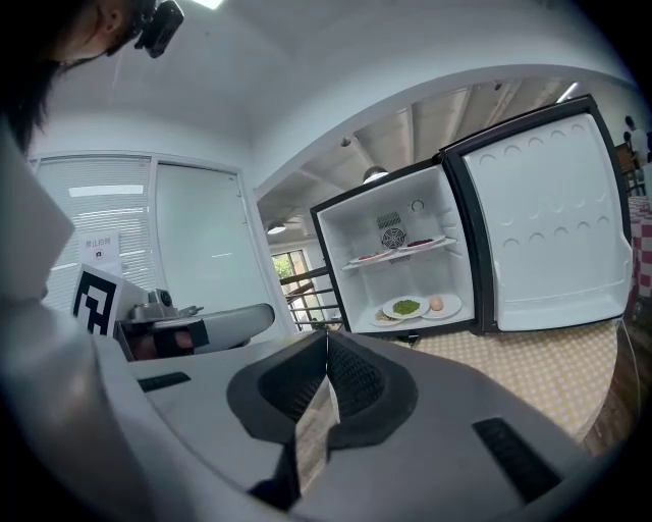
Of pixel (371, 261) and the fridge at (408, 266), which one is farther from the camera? fridge at (408, 266)
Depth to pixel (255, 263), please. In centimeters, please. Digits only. 153.5
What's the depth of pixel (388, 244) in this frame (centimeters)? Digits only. 57.6
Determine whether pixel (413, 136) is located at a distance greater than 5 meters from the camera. No.
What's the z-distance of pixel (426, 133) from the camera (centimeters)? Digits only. 270.3
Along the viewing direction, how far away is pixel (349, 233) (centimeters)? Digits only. 63.9
